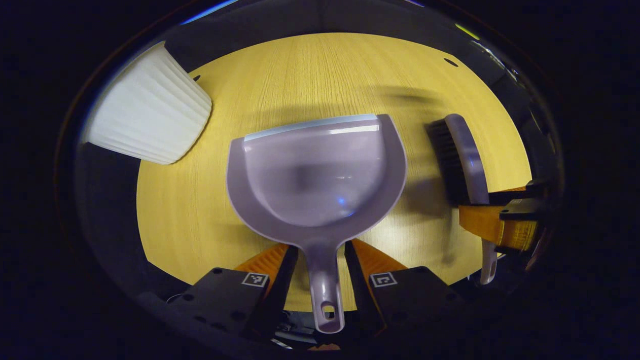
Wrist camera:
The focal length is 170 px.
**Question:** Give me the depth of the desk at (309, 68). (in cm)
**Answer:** Roughly 19.8 centimetres.

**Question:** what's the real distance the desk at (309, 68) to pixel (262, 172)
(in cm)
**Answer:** I'd say 19.8 centimetres.

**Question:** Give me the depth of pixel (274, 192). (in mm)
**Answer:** It's roughly 153 millimetres from the lens.

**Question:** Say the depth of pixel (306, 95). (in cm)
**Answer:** 18.9 centimetres or so.

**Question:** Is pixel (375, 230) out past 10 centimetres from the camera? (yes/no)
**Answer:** Yes

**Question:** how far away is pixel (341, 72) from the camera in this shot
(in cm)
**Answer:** It's 19.2 centimetres away.

